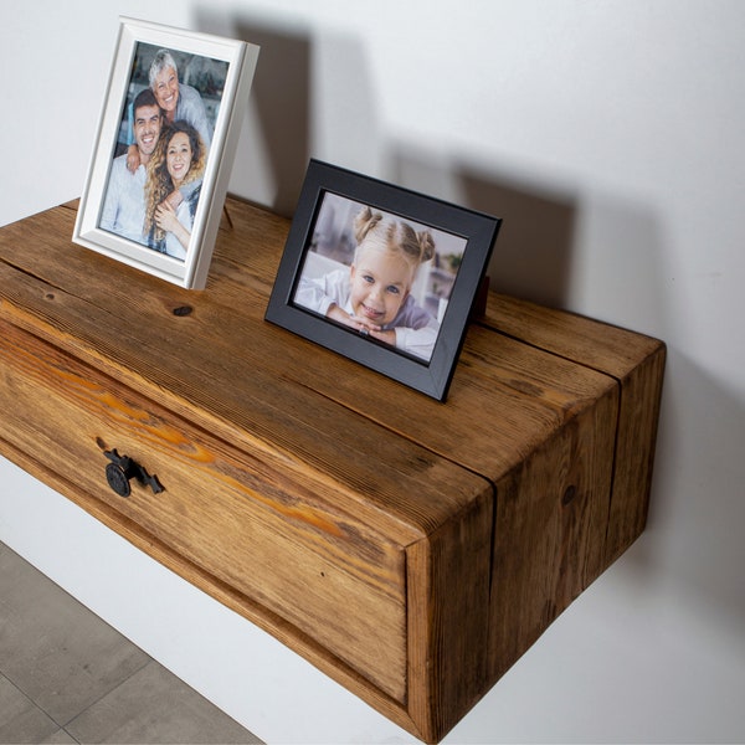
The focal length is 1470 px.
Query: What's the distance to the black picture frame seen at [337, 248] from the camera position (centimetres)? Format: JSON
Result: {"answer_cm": 142.8}
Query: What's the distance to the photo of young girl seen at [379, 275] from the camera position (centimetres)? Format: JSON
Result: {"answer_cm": 139.7}
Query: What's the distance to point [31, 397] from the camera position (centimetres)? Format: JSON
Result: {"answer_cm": 158.5}
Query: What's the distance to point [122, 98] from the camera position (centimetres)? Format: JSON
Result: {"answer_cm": 158.9}
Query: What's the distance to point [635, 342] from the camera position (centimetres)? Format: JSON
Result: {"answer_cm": 144.4}
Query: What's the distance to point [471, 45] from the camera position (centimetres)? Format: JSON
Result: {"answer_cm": 144.1}
